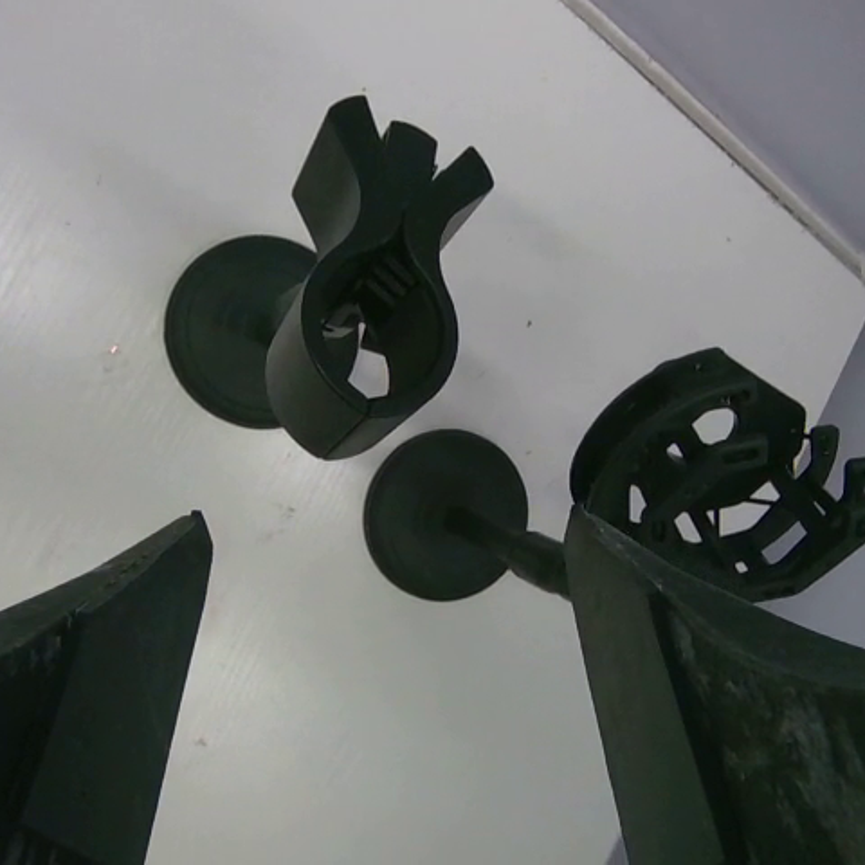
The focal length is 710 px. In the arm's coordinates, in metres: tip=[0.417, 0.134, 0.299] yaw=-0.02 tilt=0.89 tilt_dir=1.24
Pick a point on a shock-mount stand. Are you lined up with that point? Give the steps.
Shock-mount stand: at (718, 469)
Going straight down, the gripper lands at: (234, 452)
Error right in the picture ~ 0.124 m
Error up in the picture ~ 0.004 m
Picture right, in the arm's axes = (cos(yaw), sin(yaw)) = (cos(-0.02), sin(-0.02)) = (1.000, -0.020)
Picture up, in the arm's axes = (-sin(yaw), cos(yaw)) = (0.020, 1.000)
Move = error right * picture right + error up * picture up = 0.124 * (1.000, -0.020) + 0.004 * (0.020, 1.000) = (0.124, 0.002) m
New position = tip + move = (0.417, 0.134) + (0.124, 0.002) = (0.541, 0.136) m
Length of the move = sqrt(0.124**2 + 0.002**2) = 0.124 m
Lined up (within 0.02 m)? 0.124 >= 0.02, so no
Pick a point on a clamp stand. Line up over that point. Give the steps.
Clamp stand: at (366, 309)
Going straight down, the gripper lands at: (234, 452)
Error right in the picture ~ 0.018 m
Error up in the picture ~ 0.056 m
Picture right, in the arm's axes = (cos(yaw), sin(yaw)) = (cos(-0.02), sin(-0.02)) = (1.000, -0.020)
Picture up, in the arm's axes = (-sin(yaw), cos(yaw)) = (0.020, 1.000)
Move = error right * picture right + error up * picture up = 0.018 * (1.000, -0.020) + 0.056 * (0.020, 1.000) = (0.019, 0.056) m
New position = tip + move = (0.417, 0.134) + (0.019, 0.056) = (0.436, 0.190) m
Length of the move = sqrt(0.019**2 + 0.056**2) = 0.059 m
Lined up before the move (within 0.02 m)? 0.059 >= 0.02, so no
